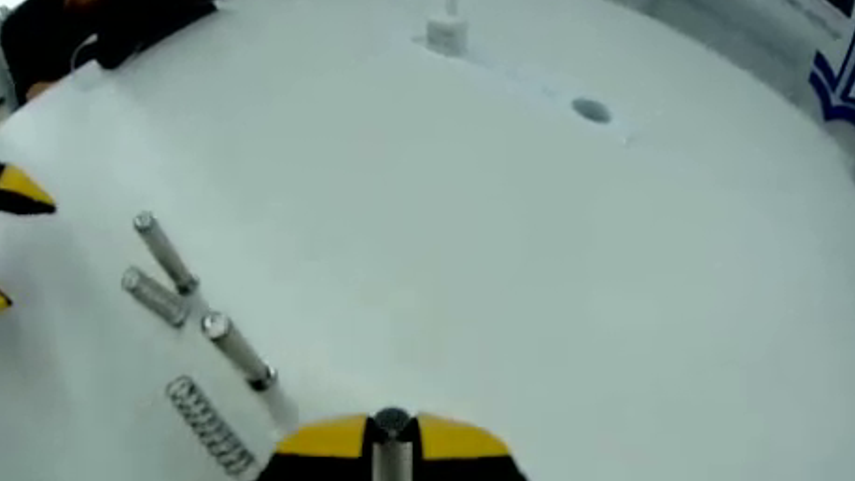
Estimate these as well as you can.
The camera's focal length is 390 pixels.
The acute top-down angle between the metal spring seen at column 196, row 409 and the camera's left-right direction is 38°.
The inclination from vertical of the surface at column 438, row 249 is 90°.
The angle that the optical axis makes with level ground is 51°.
